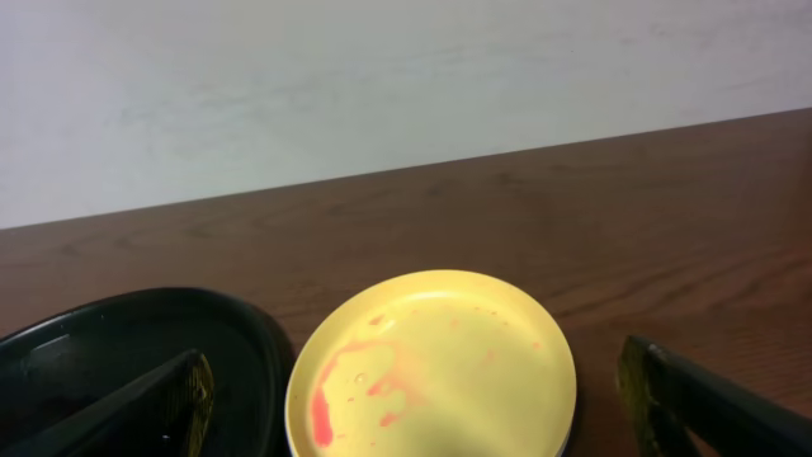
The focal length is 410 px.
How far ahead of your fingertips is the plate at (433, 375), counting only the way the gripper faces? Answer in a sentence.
The gripper's remaining advance to be level with the plate at (433, 375) is 146 millimeters.

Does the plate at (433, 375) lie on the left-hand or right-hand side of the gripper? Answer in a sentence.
The side of the gripper that the plate at (433, 375) is on is the right.

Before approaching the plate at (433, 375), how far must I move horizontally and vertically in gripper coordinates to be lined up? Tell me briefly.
Move the gripper 21 millimeters right and 141 millimeters down.

